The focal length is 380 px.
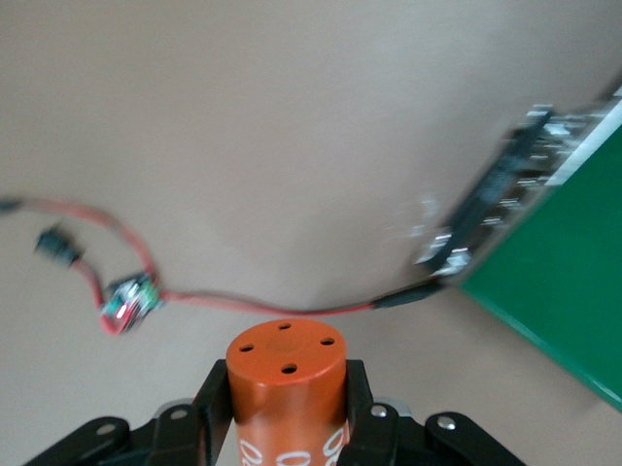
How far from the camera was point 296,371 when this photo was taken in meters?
0.125

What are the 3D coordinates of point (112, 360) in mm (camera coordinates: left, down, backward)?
(199, 122, -368)

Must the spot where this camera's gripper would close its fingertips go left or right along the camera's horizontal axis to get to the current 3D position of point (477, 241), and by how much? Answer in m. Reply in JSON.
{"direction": "right", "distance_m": 0.109}

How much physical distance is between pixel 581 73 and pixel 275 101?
0.697ft

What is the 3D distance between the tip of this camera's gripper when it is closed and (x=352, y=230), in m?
0.157

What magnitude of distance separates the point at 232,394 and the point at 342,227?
7.26 inches

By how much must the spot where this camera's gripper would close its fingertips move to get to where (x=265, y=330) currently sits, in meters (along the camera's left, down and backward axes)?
(0.009, -0.024, 0.010)

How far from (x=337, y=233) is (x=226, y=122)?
12.5 cm

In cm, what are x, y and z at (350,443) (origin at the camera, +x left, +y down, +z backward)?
(-0.9, 5.1, -9.3)

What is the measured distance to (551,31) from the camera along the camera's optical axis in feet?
0.813

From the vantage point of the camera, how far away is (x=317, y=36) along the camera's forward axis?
27.3cm

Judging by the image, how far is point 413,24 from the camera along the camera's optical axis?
0.261 metres

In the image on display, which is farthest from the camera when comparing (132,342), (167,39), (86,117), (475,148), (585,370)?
(132,342)

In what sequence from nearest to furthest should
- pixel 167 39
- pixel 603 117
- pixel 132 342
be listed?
pixel 603 117 < pixel 167 39 < pixel 132 342

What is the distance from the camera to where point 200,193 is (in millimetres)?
315

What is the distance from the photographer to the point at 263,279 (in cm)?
32.2

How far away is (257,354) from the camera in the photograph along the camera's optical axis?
0.136 meters

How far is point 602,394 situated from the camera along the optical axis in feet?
0.760

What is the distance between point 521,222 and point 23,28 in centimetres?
40.7

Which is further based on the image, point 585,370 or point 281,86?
point 281,86

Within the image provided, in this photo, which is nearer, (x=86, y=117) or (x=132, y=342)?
(x=86, y=117)

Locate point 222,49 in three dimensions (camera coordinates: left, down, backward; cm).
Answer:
(7.1, -14.4, -28.7)

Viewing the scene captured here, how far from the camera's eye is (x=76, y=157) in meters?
0.327

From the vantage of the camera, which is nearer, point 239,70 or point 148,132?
point 239,70

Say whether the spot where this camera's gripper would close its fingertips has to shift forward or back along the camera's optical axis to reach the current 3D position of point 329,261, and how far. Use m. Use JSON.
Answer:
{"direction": "forward", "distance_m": 0.144}

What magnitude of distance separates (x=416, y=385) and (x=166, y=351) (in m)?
0.230

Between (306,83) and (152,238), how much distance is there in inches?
7.37
